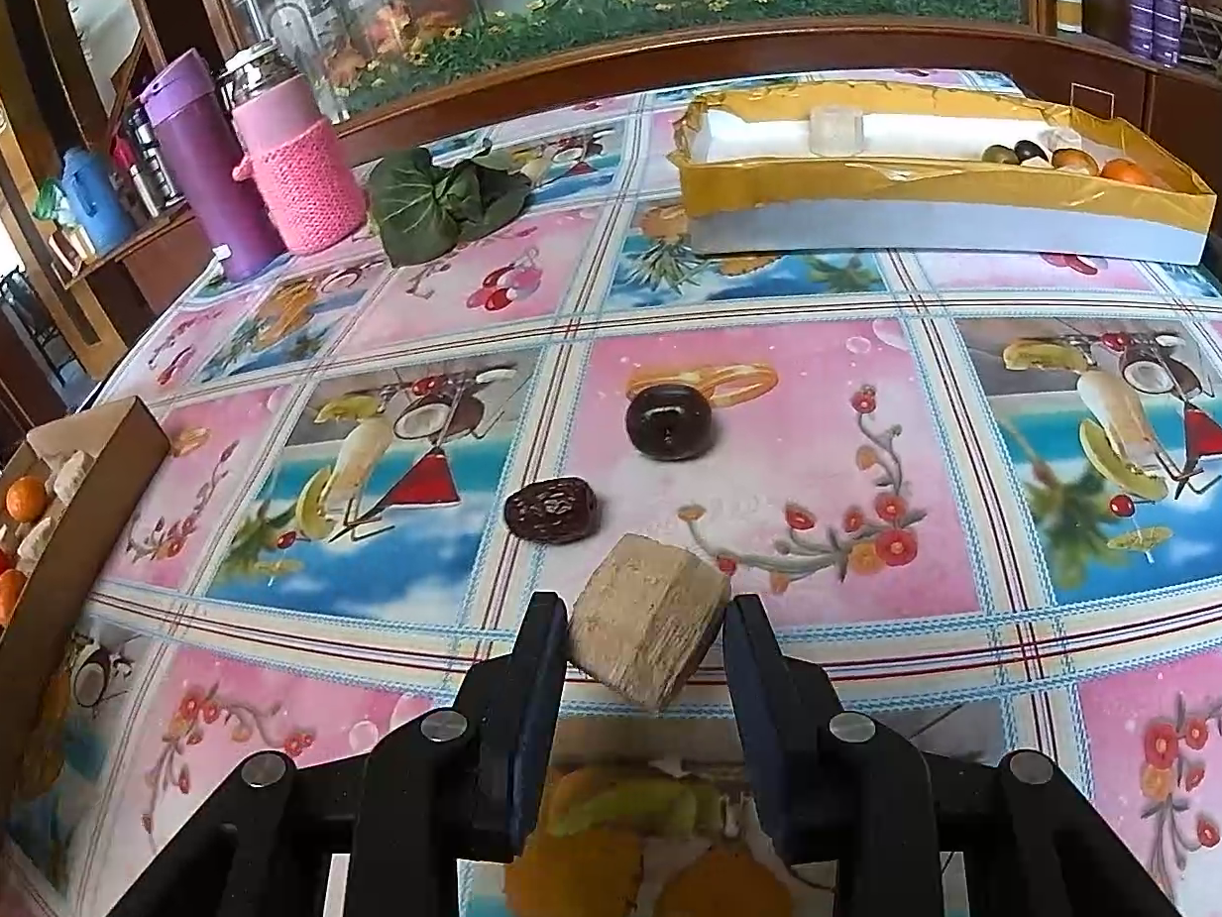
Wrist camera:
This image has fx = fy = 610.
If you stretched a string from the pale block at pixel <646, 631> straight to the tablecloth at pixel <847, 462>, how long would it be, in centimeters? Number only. 10.0
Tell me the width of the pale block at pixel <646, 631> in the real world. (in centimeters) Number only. 2.7
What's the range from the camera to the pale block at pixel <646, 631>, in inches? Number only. 4.3
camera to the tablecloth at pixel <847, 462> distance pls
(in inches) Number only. 7.1
